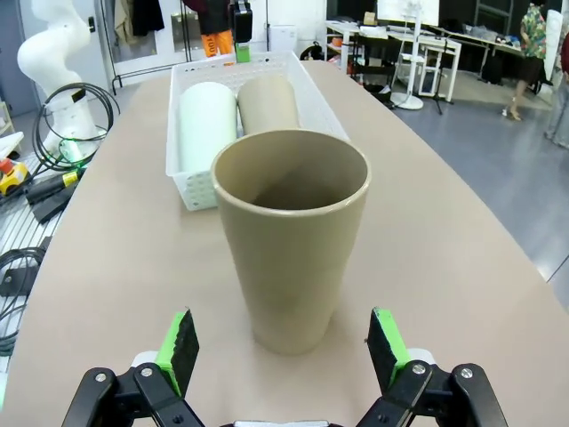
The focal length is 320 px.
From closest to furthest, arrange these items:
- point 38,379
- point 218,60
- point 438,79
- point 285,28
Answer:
1. point 38,379
2. point 218,60
3. point 438,79
4. point 285,28

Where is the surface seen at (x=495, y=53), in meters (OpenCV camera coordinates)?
(3.172, -2.578, 3.626)

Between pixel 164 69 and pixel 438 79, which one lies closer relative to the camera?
pixel 438 79

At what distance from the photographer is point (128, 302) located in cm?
28.7

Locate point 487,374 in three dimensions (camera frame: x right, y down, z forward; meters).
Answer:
(0.178, 0.132, 0.222)

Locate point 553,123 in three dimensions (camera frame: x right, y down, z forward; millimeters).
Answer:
(3039, -1152, 2602)

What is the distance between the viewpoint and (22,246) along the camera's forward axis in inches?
21.25

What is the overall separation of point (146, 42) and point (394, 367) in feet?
14.06

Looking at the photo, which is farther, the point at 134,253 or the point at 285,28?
the point at 285,28

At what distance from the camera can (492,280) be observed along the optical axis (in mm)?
300

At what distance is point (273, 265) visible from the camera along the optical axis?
164 millimetres

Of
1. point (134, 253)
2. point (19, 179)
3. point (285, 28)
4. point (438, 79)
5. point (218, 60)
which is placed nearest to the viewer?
point (134, 253)

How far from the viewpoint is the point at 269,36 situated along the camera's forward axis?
3.53 m

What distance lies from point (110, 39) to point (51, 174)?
137.76 inches

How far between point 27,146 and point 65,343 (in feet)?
11.83

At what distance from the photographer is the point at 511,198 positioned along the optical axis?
5.926 feet

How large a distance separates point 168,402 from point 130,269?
27.2cm

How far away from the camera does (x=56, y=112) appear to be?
0.66 meters

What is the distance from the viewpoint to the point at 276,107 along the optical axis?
0.40 m

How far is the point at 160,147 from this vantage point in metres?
0.52

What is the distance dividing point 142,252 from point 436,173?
424 mm

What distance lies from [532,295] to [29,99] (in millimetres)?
5122
